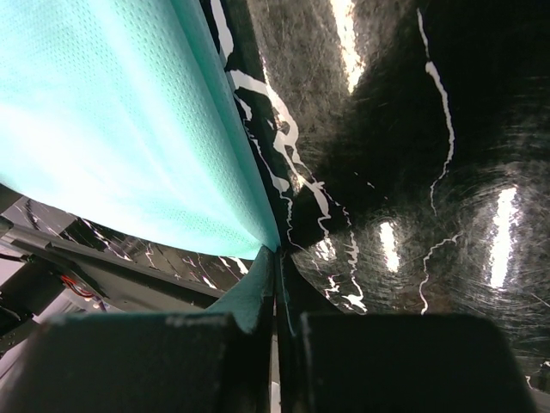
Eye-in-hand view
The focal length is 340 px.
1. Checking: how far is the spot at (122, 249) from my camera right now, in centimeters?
27.7 cm.
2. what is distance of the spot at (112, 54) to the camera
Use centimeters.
9.2 cm.
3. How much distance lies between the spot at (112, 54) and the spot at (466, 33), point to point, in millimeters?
87 mm.
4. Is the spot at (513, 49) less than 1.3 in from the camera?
No.
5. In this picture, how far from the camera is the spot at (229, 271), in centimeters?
19.9 cm.
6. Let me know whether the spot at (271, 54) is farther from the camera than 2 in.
Yes.
